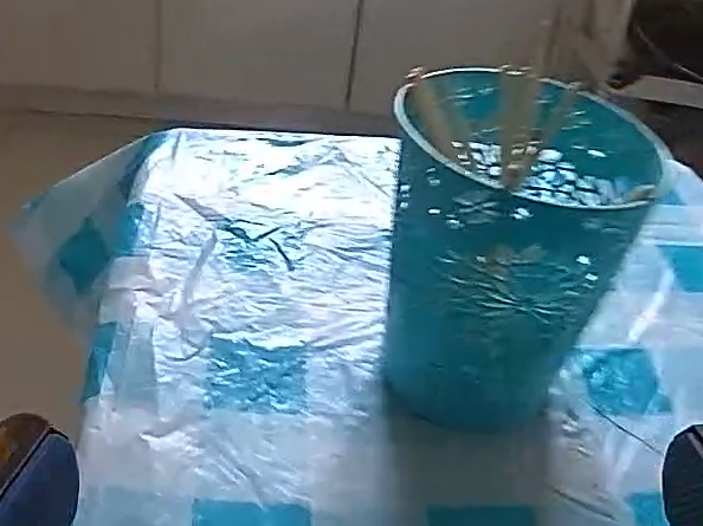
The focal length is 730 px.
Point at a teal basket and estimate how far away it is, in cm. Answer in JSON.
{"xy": [498, 278], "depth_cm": 31.0}
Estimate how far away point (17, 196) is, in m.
1.180
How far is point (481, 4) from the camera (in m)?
1.281
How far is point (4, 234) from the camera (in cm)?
109.7
